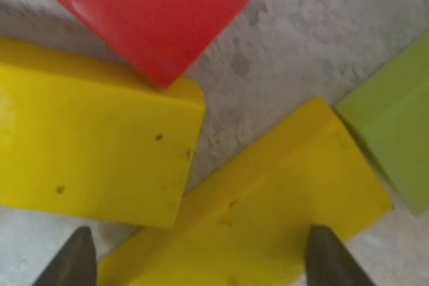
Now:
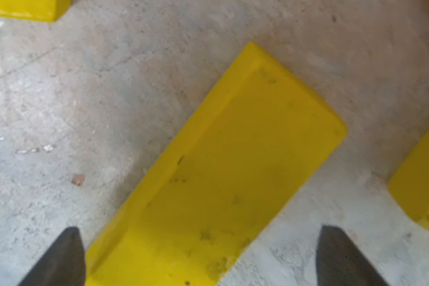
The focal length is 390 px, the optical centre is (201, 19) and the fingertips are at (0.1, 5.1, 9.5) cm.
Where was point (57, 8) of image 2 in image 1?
[176, 218]
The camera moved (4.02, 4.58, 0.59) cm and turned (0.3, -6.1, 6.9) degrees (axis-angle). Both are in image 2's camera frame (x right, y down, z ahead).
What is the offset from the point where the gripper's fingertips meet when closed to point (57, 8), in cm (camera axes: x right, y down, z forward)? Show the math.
Same point in image 1: (176, 218)
Lens distortion: small
Without the rotation = (176, 218) rotated by (-0.3, 6.1, -6.9) degrees = (242, 220)
Disparity in y = 220 - 8 = 212 px
Pixels from centre = 220 - 19 = 201 px
Depth = (focal length × move down - pixels from centre × move ahead) / disparity = (390 × 4.58 - 201 × 0.59) / 212 = (1786.2 - 118.59) / 212 = 1667.61 / 212 = 7.9 cm
Right of the camera = (x - centre x) × depth / focal length = (57 - 201) × 7.9 / 390 = -2.9 cm
Down from the camera = (y - centre y) × depth / focal length = (8 - 19) × 7.9 / 390 = -0.2 cm
Offset = (right, down, depth) - fingertips = (-2.9, -0.2, 7.9) - (0.1, 5.1, 9.5) = (-3.0, -5.3, -1.6) cm
Would closing now pinch that exact spot? no
